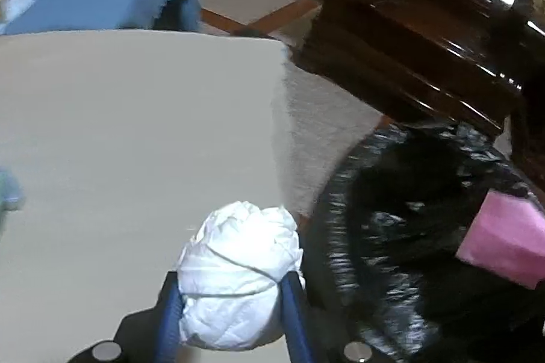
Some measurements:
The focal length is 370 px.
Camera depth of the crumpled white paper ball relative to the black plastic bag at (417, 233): closer.
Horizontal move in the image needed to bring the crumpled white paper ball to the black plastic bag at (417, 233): right.
